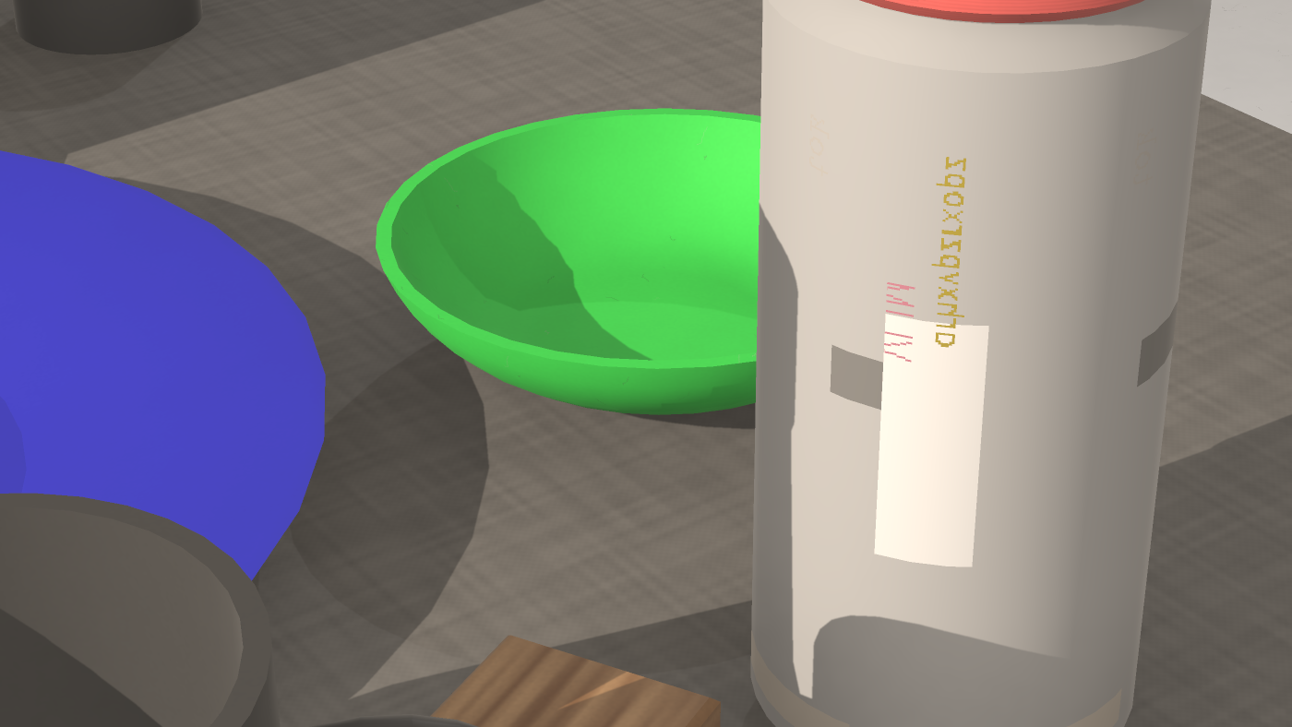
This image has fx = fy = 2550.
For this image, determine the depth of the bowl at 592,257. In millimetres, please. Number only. 537
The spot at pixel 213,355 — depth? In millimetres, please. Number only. 483
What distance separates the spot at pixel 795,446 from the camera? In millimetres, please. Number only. 368
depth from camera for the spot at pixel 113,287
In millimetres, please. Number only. 510
